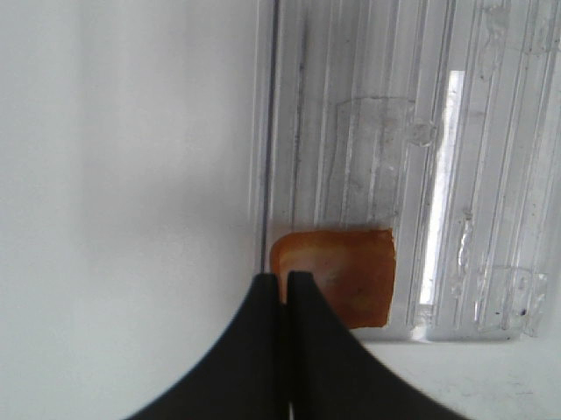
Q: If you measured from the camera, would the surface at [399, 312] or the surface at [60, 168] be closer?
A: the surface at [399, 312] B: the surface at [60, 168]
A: B
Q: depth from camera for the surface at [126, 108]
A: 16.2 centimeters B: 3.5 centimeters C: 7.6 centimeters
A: A
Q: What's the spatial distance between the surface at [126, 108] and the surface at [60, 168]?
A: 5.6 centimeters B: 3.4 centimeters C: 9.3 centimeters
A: B
